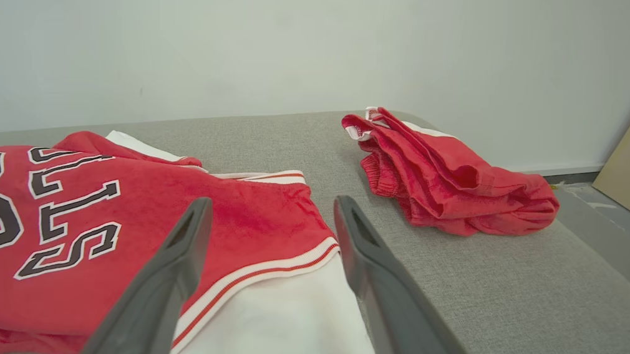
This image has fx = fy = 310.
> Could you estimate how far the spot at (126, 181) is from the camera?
The camera is 212 millimeters from the spot at (126, 181).
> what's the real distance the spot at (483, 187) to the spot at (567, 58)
About 764 millimeters, straight-line.
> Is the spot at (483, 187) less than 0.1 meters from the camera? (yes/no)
No
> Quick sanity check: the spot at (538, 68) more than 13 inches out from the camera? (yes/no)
Yes
